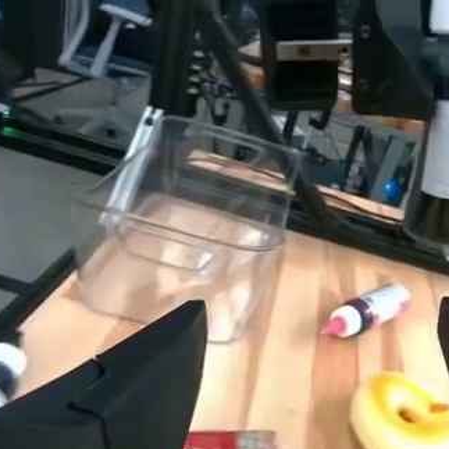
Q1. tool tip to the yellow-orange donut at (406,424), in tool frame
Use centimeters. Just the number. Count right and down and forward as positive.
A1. (7.2, 17.9, 16.4)

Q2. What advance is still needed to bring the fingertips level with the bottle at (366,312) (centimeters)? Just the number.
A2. 29.0

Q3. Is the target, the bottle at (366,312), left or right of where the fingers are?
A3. right

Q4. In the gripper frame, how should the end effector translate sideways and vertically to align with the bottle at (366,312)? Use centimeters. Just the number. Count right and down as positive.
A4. (6.0, 15.6)

